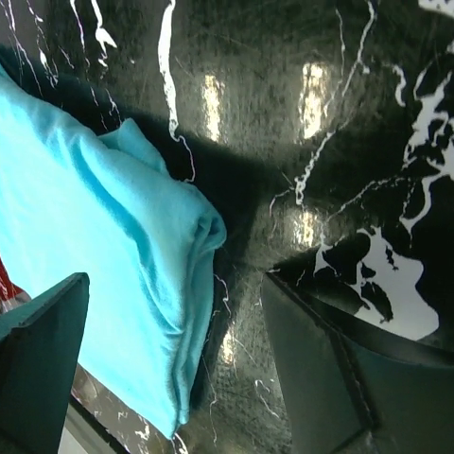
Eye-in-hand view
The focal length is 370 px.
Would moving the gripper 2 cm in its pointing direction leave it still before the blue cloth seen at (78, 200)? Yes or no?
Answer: Yes
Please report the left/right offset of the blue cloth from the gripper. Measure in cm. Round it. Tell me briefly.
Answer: Maybe 5 cm left.
